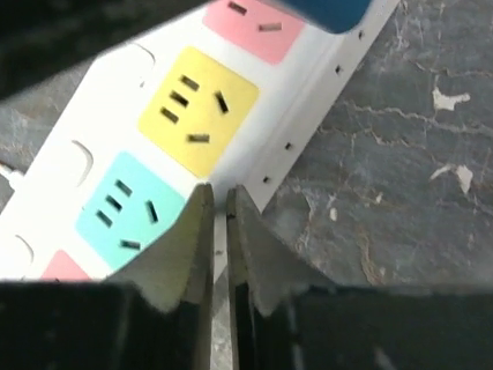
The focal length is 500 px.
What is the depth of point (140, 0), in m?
0.040
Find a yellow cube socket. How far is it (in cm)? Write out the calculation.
Location: (203, 98)
Opposite edges: (169, 154), (224, 67)
Apparent size = sqrt((224 - 169)**2 + (154 - 67)**2) = 103 px
Real size ~ 3.3 cm
Depth = focal length * real size / apparent size = 500 * 3.3 / 103 = 16.0 cm
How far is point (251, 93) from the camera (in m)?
0.153
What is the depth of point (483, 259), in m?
0.147
